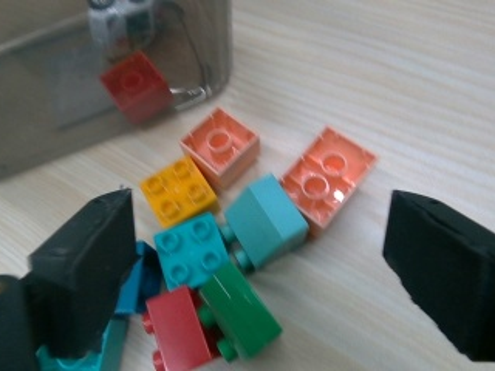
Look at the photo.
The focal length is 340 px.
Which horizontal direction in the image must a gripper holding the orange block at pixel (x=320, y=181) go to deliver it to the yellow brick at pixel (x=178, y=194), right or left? Left
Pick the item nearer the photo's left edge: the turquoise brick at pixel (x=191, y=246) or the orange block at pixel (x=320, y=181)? The turquoise brick
